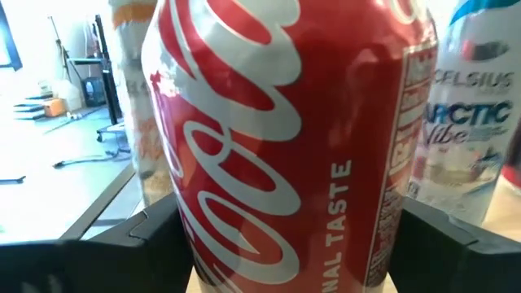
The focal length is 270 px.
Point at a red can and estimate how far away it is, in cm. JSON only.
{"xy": [290, 78], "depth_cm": 3.9}
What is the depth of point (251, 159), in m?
0.046
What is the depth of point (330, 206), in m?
0.050
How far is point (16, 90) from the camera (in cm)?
386.4
